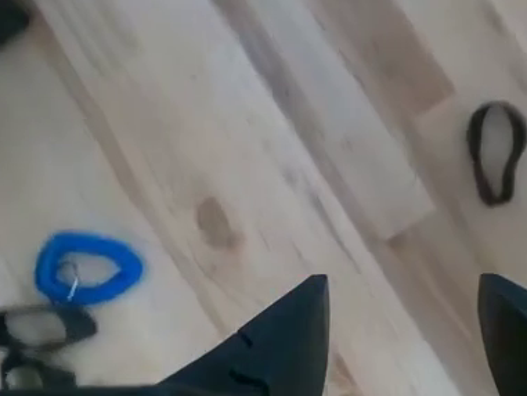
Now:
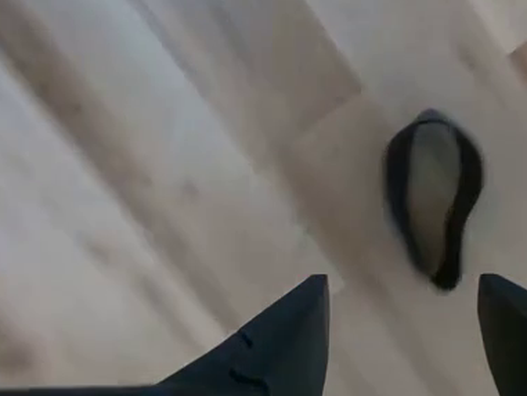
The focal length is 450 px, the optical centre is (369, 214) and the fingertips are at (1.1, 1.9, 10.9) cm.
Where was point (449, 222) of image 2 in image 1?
[506, 168]
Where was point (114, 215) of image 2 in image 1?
[301, 154]
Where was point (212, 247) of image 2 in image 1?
[358, 179]
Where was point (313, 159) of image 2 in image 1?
[423, 133]
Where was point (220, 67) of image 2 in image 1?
[373, 75]
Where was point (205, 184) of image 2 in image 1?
[357, 141]
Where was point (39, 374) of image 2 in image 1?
[244, 253]
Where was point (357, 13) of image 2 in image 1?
[453, 48]
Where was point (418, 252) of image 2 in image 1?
[484, 184]
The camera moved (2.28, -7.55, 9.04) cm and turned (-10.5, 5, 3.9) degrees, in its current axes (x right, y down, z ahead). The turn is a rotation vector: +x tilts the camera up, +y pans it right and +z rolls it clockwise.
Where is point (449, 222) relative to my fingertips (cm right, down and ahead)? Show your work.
In image 1: (506, 168)
Lens distortion: small
Corrected for the turn = (506, 168) rotated by (10.5, -5, -3.9) degrees = (462, 76)
Parallax in y = 76 − 222 = -146 px
Pixels from centre = 76 − 214 = -138 px
Depth = (focal length × move down − pixels from centre × move ahead) ÷ parallax = (450 × (-7.55) − (-138) × 9.04) ÷ (-146) = (-3397.5 − (-1247.52)) ÷ (-146) = -2149.98 ÷ (-146) = 14.7 cm
Right of the camera = (x − centre x) × depth ÷ focal length = (449 − 369) × 14.7 ÷ 450 = 2.6 cm
Down from the camera = (y − centre y) × depth ÷ focal length = (222 − 214) × 14.7 ÷ 450 = 0.3 cm
Offset = (right, down, depth) − fingertips = (2.6, 0.3, 14.7) − (1.1, 1.9, 10.9) = (1.5, -1.6, 3.8) cm
Between the fingers? no
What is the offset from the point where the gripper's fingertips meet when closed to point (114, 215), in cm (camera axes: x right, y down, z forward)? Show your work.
In image 1: (301, 154)
Lens distortion: small
Corrected for the turn = (301, 154) rotated by (10.5, -5, -3.9) degrees = (249, 72)
Parallax in y = 72 − 215 = -143 px
Pixels from centre = 72 − 214 = -142 px
Depth = (focal length × move down − pixels from centre × move ahead) ÷ parallax = (450 × (-7.55) − (-142) × 9.04) ÷ (-143) = (-3397.5 − (-1283.68)) ÷ (-143) = -2113.82 ÷ (-143) = 14.8 cm
Right of the camera = (x − centre x) × depth ÷ focal length = (114 − 369) × 14.8 ÷ 450 = -8.4 cm
Down from the camera = (y − centre y) × depth ÷ focal length = (215 − 214) × 14.8 ÷ 450 = 0.0 cm
Offset = (right, down, depth) − fingertips = (-8.4, 0.0, 14.8) − (1.1, 1.9, 10.9) = (-9.5, -1.9, 3.9) cm
Between the fingers? no
